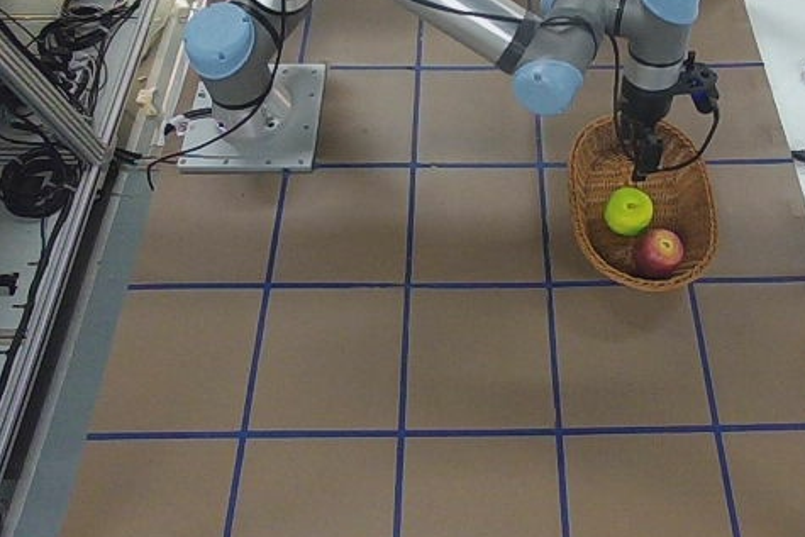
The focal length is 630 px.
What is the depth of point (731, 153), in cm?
119.1
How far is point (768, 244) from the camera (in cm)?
109.3
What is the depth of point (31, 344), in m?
1.69
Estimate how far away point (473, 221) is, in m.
1.13
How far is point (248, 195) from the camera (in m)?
1.15
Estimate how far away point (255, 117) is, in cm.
114.1
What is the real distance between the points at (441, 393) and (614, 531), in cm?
31.2
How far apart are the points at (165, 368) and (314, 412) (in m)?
0.26
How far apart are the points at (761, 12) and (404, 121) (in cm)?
90.2
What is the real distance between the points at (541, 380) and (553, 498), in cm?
16.8
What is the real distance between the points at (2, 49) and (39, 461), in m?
1.09
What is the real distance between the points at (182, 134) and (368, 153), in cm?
36.6
